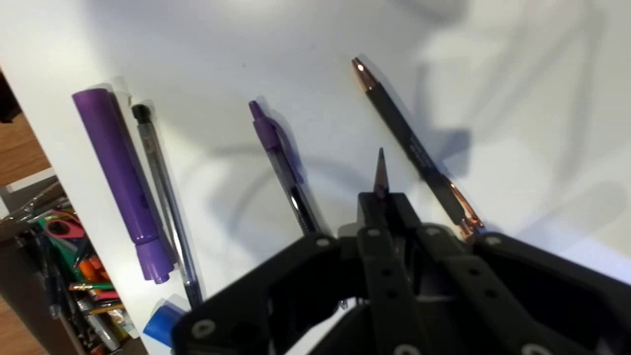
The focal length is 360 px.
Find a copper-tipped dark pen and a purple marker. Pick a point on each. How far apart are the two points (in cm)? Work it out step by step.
Copper-tipped dark pen: pixel (450, 197), depth ≈ 22.3 cm
Purple marker: pixel (95, 101), depth ≈ 20.2 cm
Gap in the image plane ≈ 21.3 cm
Depth gap = 22.3 - 20.2 = 2.1 cm
Total distance = √(gap in the image plane² + depth gap²) = √(21.3² + 2.1²) = 21.4 cm
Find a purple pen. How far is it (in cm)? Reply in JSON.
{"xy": [266, 128], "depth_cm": 21.4}
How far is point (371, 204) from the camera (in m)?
0.15
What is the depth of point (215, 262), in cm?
23.6
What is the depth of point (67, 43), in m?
0.21
